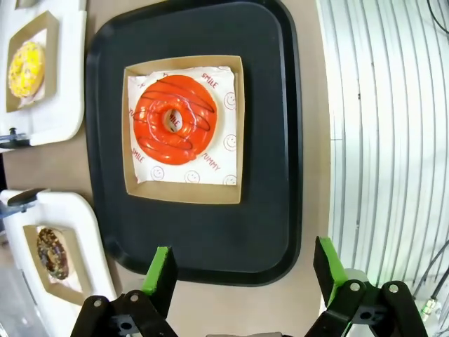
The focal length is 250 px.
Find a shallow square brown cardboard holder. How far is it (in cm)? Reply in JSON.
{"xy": [179, 192], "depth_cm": 28.6}
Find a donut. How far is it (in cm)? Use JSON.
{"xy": [178, 93], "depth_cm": 24.0}
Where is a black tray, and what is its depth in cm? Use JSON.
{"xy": [245, 243], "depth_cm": 29.3}
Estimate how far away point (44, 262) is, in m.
0.35
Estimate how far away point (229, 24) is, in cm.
25.4
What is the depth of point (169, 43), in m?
0.27
